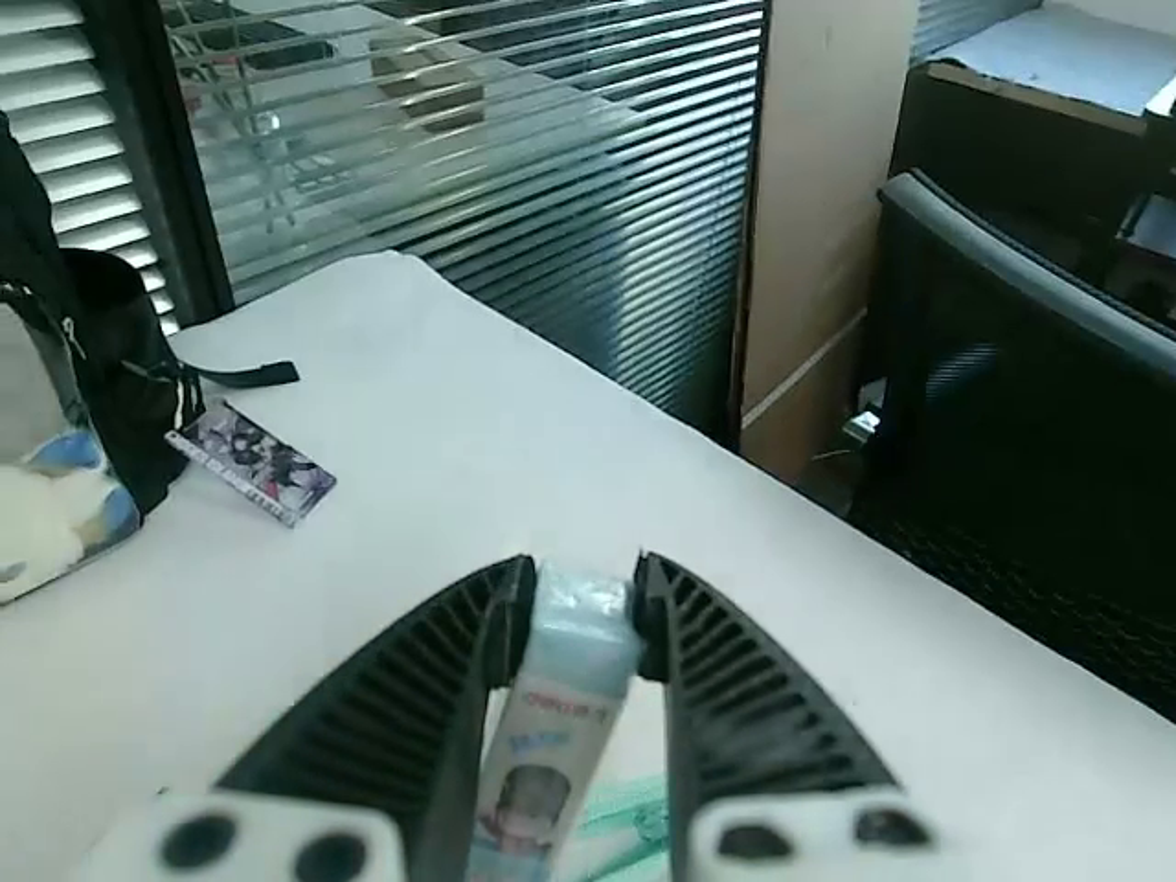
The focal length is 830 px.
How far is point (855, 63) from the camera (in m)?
1.140
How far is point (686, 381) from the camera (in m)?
1.382
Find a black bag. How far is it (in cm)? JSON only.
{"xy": [140, 394], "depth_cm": 50.1}
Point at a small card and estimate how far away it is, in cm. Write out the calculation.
Position in the image: (280, 478)
Opposite edges: (195, 421), (316, 504)
Size in the image = √((316 − 195)² + (504 − 421)²) = 147 px
Real size ≈ 9.6 cm
Distance from the camera = focal length × real size ÷ size in the image = 830 × 9.6 ÷ 147 = 54.2 cm
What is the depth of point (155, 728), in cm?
43.9
